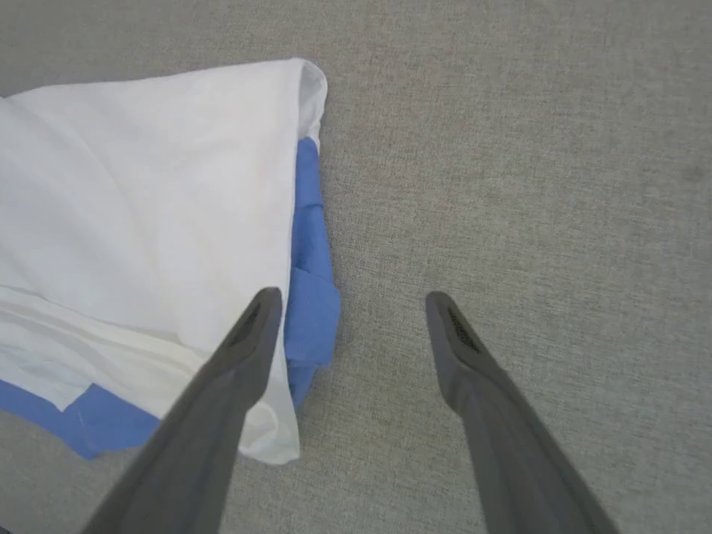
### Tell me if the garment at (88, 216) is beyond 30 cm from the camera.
No

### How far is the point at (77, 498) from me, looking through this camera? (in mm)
Close to 182 mm.

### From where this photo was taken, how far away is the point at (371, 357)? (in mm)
The camera is 156 mm from the point at (371, 357).

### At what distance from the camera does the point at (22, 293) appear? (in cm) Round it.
17 cm.

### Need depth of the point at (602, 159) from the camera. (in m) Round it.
I'd estimate 0.15 m.

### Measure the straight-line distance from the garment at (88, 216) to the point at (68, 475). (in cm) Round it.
14 cm

